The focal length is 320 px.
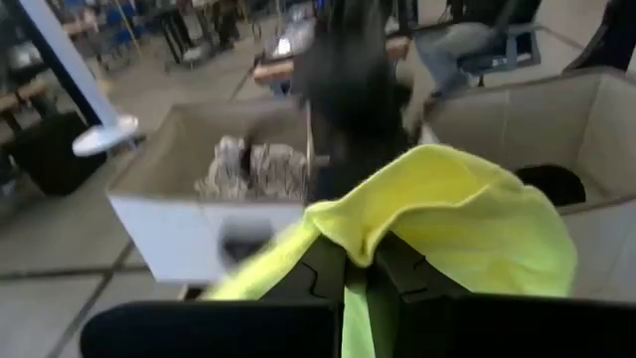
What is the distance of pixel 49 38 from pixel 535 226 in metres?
2.313

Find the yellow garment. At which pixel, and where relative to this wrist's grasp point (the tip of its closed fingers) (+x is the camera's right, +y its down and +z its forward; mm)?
[360, 261], offset (0, 2, -24)

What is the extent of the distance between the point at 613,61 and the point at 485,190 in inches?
24.00

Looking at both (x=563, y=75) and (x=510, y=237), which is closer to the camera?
(x=510, y=237)

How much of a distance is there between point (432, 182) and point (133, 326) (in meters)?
0.088

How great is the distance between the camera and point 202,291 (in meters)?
0.582

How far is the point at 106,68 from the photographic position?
4.879m

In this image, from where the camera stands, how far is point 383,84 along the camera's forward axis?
20.9cm

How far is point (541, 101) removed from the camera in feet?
1.742

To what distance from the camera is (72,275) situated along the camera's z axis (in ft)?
6.781

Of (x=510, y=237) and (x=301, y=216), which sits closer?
(x=510, y=237)

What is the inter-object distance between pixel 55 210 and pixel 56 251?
0.683 m

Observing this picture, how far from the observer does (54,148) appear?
282.6 centimetres

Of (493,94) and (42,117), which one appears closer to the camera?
(493,94)

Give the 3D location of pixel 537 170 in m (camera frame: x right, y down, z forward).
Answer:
(0.369, -0.019, 0.542)

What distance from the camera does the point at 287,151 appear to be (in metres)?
0.549

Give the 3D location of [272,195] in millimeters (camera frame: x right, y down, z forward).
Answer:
(-76, 22, 518)

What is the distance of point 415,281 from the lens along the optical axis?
0.066 m
